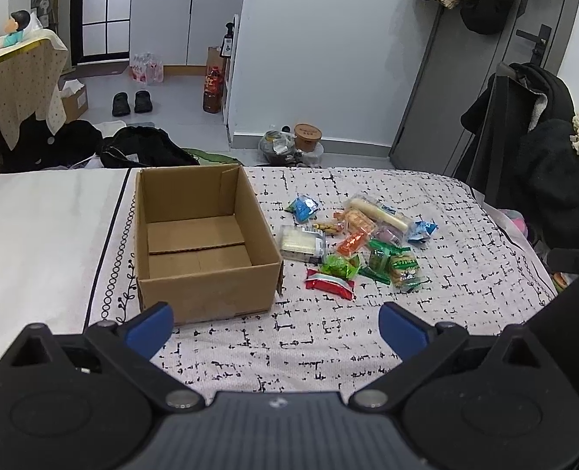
Q1. how far is point <377, 124> from point <99, 62> in real life
(in m) Just the number.
A1. 2.62

Q2. Along the viewing direction, how far away is point <448, 89> in m? Just the number.
A2. 1.29

Q3. closest to cam between point <385, 384> and point <377, 124>?
A3. point <385, 384>

Q4. Is point <381, 358> or is point <385, 104> the farther one from the camera?
A4. point <385, 104>

Q5. Is distance camera to point <251, 164> smaller than 2.5 m?
A5. yes

Q6. Point <99, 62> — depth in m? Just the number.
A6. 2.37

Q7. What's the spatial distance between point <385, 104> and point <385, 384> in m? Just the number.
A7. 1.77

